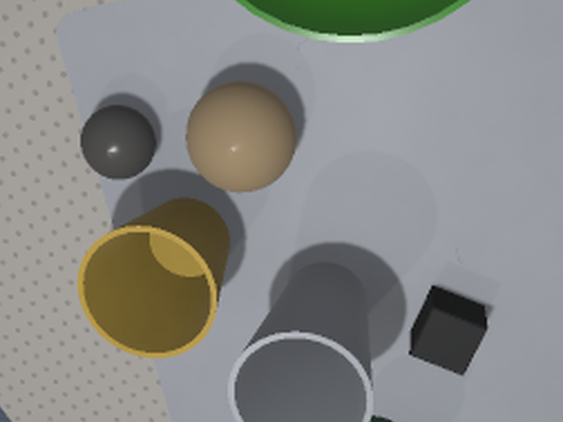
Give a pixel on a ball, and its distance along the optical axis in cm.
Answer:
[240, 137], 40.8 cm

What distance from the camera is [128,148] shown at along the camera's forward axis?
440mm

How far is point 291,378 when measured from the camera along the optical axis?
17.63 inches

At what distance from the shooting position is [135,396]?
0.532 meters

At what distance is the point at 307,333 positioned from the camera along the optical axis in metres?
0.376

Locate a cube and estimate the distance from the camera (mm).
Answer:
[447,331], 449 mm

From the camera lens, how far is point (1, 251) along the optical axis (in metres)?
0.514

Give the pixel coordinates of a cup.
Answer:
(307, 376)

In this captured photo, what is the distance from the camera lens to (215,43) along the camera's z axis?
45.2 centimetres
